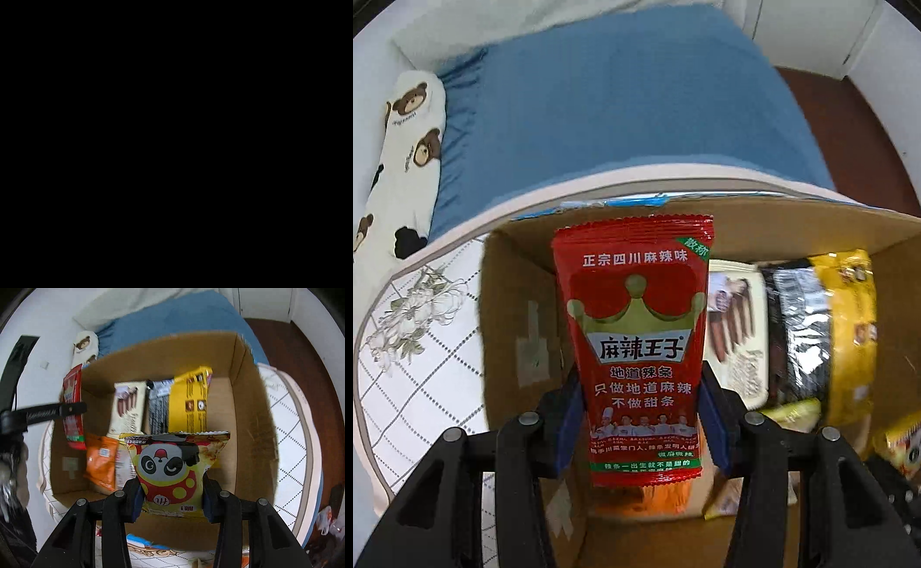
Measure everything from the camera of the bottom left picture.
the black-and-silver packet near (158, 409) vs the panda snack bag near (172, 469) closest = The panda snack bag.
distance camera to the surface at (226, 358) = 16 cm.
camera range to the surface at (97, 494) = 23 cm.
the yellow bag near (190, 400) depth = 18 cm.
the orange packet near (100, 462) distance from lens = 21 cm.
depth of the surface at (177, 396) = 18 cm.
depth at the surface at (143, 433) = 21 cm.
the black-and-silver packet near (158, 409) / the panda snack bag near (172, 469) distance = 13 cm.
